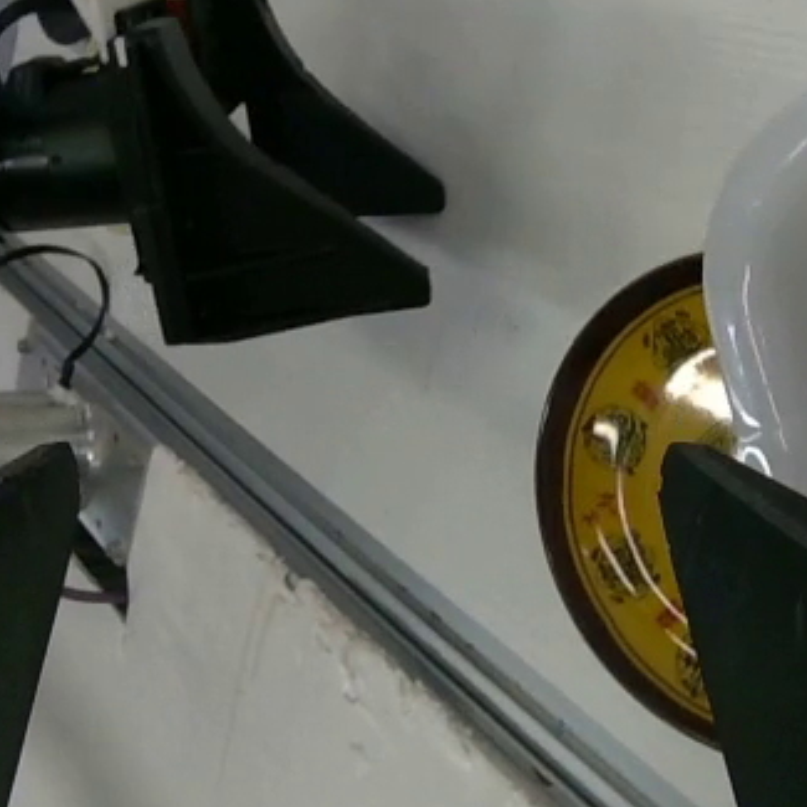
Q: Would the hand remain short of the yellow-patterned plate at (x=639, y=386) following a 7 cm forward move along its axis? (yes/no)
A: Yes
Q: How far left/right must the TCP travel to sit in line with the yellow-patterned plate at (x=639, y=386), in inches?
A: Right by 3.6 in
